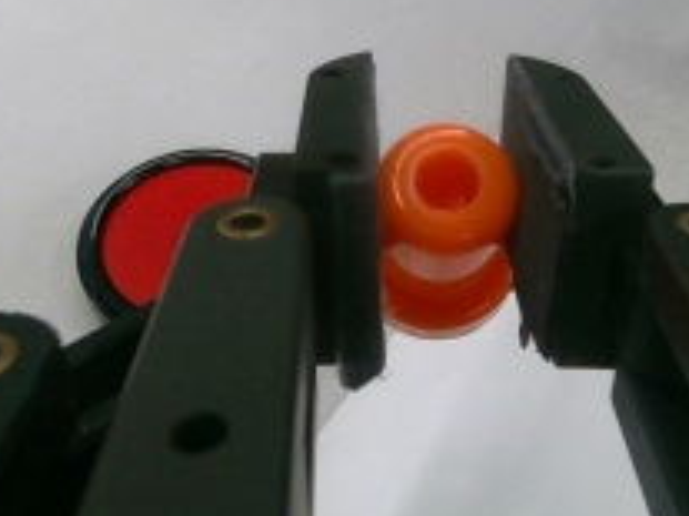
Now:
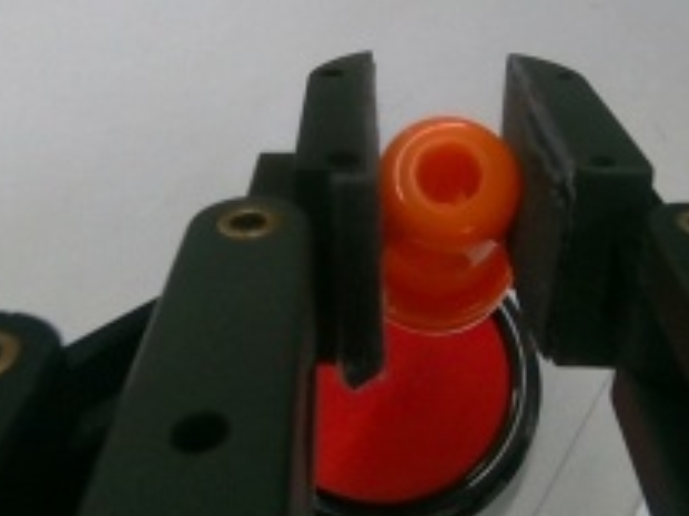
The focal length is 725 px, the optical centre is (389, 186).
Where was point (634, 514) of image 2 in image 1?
hidden
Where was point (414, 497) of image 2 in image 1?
hidden
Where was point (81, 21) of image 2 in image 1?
out of view
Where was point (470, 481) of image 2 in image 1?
hidden
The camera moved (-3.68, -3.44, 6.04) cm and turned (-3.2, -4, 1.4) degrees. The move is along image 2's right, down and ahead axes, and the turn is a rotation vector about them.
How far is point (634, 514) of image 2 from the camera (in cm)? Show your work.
In image 1: hidden, so can't triangulate
Depth: about 15.1 cm
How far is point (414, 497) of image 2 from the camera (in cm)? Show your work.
In image 1: hidden, so can't triangulate
Depth: about 13.8 cm
